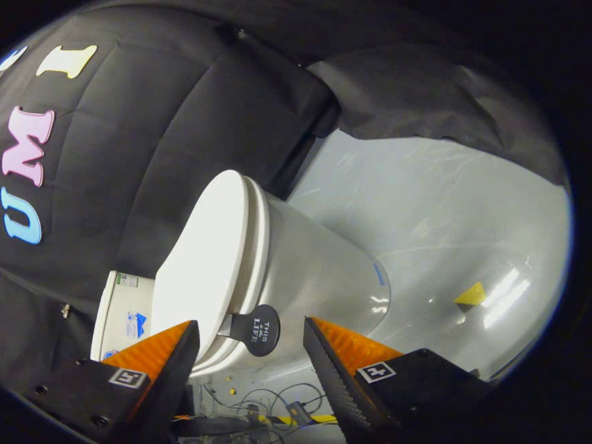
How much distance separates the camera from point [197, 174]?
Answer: 78.3 cm
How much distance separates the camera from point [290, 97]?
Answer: 77.3 cm
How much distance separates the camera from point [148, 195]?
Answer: 72.0 cm
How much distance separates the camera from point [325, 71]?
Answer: 68.2 cm
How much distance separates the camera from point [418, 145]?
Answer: 55.6 cm
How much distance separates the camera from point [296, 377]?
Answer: 48.9 cm
